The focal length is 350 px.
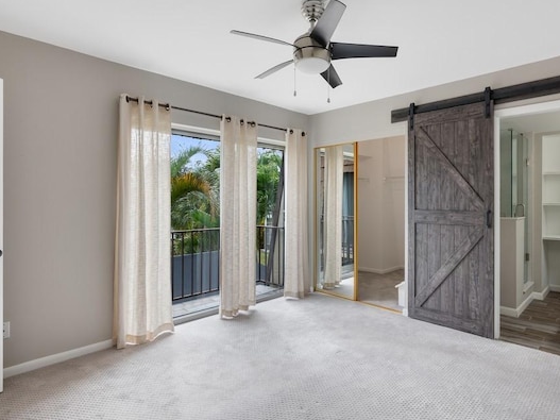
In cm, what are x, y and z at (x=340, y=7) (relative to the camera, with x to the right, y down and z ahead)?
(32, -107, 179)

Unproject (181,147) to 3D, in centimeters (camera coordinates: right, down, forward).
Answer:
(-122, -79, 438)

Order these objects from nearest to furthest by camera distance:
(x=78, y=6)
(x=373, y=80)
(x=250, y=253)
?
(x=78, y=6), (x=373, y=80), (x=250, y=253)

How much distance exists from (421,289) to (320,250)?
63.3 inches

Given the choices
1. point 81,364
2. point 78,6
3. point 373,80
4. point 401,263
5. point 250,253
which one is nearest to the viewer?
point 78,6

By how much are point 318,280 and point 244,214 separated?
168 centimetres

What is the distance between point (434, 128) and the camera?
11.9ft

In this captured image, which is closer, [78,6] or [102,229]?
[78,6]

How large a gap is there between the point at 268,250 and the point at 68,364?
9.27ft

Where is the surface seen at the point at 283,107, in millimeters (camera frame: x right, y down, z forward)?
(51, -1387, 4666)

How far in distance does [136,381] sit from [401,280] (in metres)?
4.16

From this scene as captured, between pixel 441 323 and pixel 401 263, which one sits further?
pixel 401 263

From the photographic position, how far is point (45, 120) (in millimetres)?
2868

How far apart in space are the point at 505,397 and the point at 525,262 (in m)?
2.88

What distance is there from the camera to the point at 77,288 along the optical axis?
10.1 ft

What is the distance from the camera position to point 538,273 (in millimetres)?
4576

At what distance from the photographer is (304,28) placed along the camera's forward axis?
8.21ft

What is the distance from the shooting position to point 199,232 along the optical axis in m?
4.77

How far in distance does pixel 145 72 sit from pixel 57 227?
1618 millimetres

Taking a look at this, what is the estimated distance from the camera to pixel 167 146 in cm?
345

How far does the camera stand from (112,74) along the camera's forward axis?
3.20 meters

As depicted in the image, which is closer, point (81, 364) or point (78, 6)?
point (78, 6)

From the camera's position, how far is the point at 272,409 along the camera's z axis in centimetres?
223
